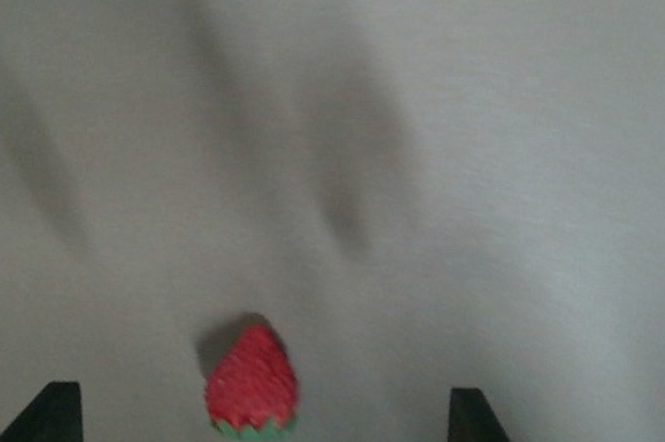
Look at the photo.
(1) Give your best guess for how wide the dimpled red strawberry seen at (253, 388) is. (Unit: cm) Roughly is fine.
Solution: 3 centimeters
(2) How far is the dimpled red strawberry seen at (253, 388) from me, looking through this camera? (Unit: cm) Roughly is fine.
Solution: 20 centimeters
